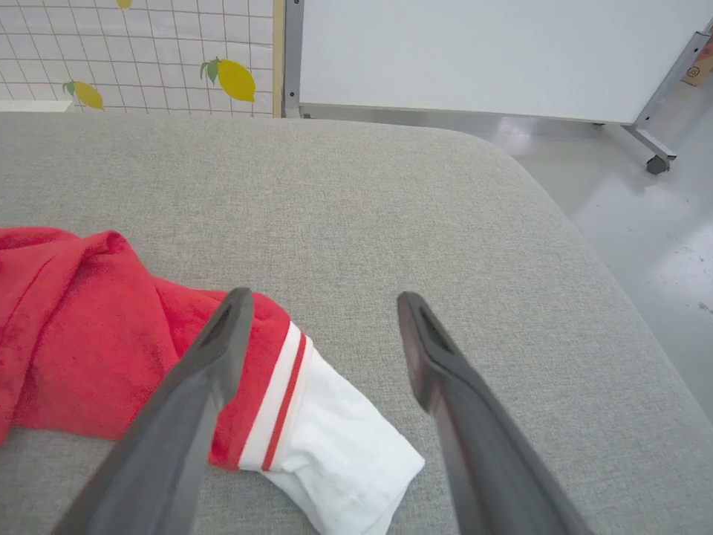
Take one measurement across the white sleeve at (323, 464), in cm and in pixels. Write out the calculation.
True size ≈ 5.6 cm
Edges: (293, 501), (373, 406)
Size in pixels = sqrt((373 - 293)^2 + (501 - 406)^2) = 124 px
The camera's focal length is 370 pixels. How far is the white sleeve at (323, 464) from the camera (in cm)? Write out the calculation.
Depth = focal length * true size / size in pixels = 370 * 5.6 / 124 = 16.7 cm
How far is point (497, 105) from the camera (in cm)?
110.3
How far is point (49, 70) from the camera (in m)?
0.772
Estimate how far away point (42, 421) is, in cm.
17.2
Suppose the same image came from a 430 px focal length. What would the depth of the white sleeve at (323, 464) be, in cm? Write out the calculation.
Depth = focal length * true size / size in pixels = 430 * 5.6 / 124 = 19.4 cm
